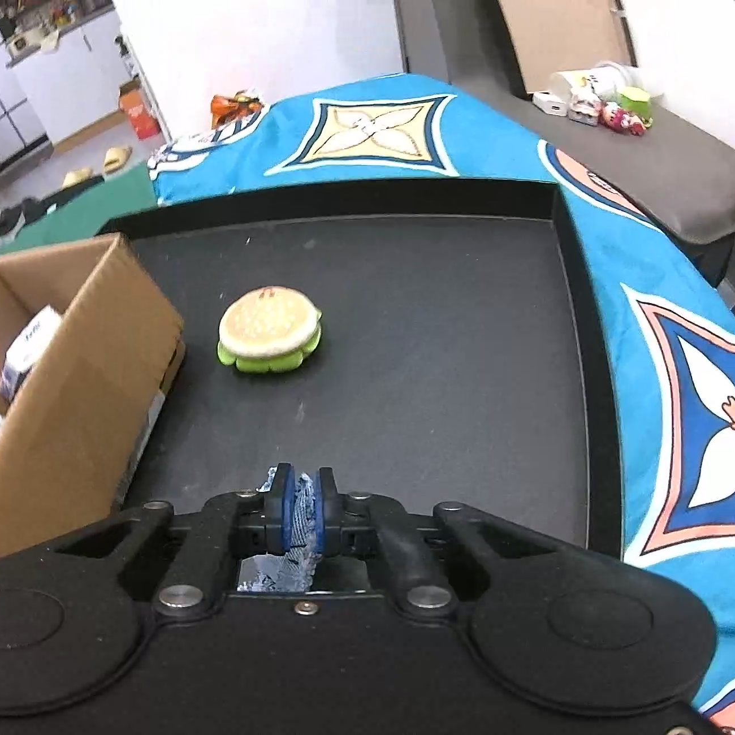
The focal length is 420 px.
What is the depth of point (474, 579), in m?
0.064
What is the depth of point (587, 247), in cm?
24.4
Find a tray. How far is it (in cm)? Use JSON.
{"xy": [572, 317], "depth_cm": 21.8}
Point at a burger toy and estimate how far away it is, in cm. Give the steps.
Location: (269, 334)
Edges: (218, 330), (321, 330)
Span in the image = 321 - 218 = 103 px
Real span ≈ 6.0 cm
Distance = focal length × real span / span in the image = 420 × 6.0 / 103 = 24.5 cm
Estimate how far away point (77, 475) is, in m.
0.177
